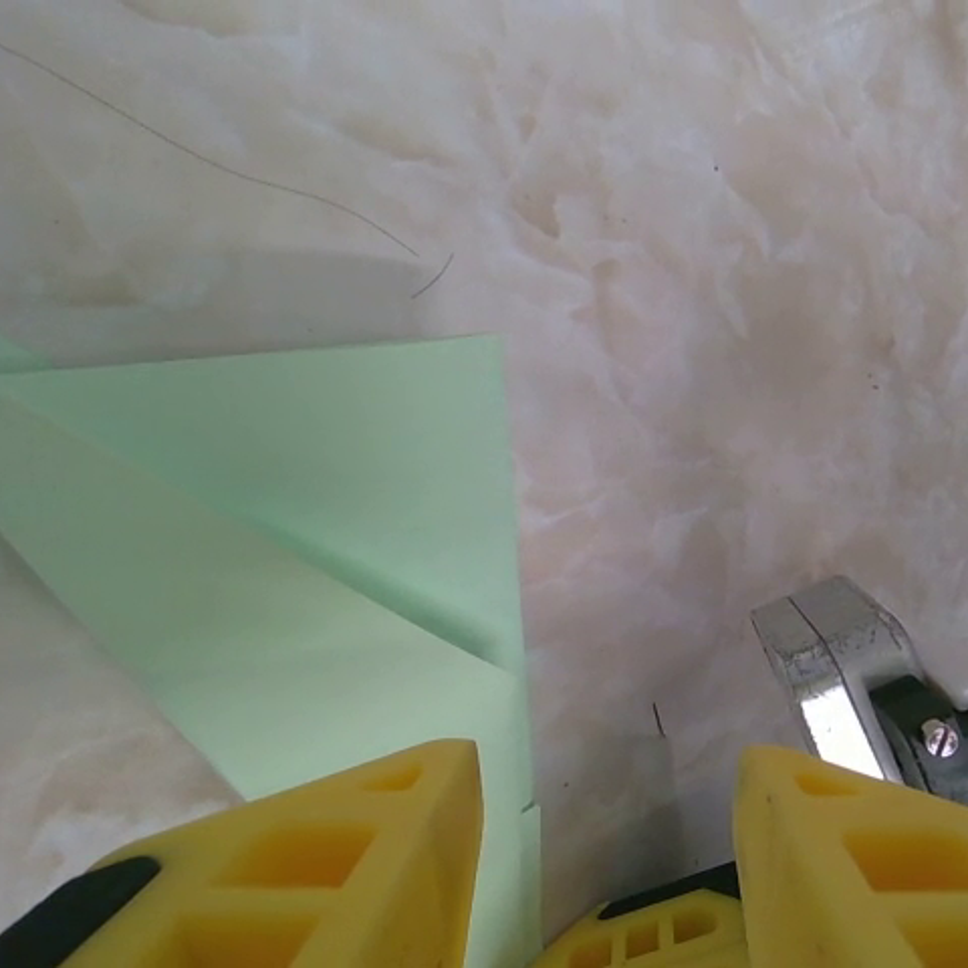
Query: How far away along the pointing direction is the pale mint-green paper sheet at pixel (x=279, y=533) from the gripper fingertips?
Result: 0.047 m.
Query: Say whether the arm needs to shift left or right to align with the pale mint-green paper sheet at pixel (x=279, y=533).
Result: Left.
